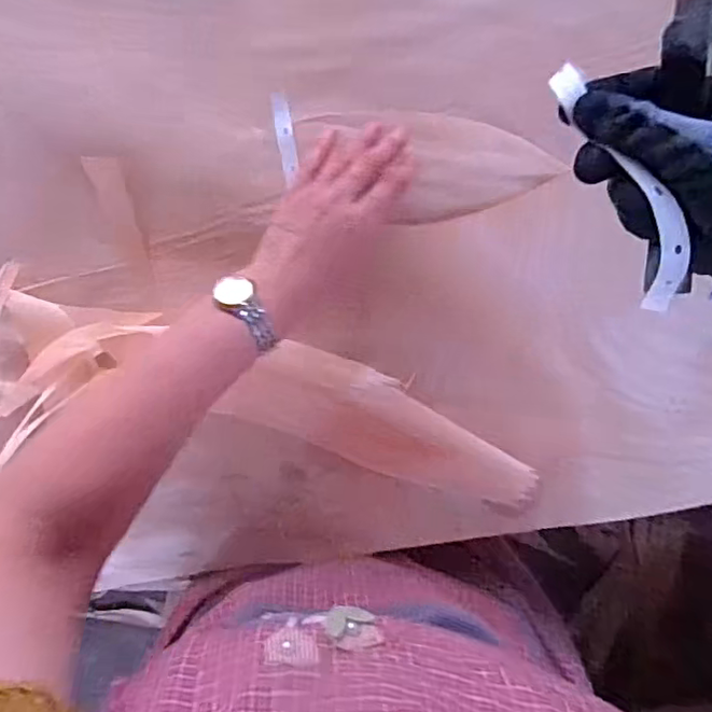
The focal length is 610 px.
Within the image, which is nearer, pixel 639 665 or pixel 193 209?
pixel 193 209

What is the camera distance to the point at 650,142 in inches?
12.80

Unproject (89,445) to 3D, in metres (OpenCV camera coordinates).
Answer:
(-0.151, 0.049, 0.329)

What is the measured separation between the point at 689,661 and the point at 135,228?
133.8 cm

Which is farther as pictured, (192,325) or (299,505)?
(299,505)

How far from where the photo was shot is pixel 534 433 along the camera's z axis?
0.581 meters

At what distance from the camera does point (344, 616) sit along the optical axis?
0.272m

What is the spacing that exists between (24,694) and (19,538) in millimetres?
100

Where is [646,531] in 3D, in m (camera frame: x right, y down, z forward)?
(0.572, 0.346, 1.366)

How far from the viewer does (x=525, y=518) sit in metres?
0.569

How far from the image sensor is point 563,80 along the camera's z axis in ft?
1.159

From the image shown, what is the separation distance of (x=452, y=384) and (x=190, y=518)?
0.922ft

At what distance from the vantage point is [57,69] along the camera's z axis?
0.489 meters

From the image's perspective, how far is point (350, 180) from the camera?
437 millimetres

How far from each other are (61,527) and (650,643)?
1.361 meters

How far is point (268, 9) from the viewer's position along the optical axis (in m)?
0.496

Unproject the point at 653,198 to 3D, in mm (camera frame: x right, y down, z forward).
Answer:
(147, -82, 329)

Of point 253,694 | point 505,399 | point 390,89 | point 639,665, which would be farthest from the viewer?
point 639,665

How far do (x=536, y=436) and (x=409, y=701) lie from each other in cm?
38.7

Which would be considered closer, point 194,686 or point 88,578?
point 194,686

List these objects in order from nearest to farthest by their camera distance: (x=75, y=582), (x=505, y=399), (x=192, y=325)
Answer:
(x=75, y=582), (x=192, y=325), (x=505, y=399)

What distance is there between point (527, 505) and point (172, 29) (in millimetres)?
512

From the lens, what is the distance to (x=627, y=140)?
33.0cm
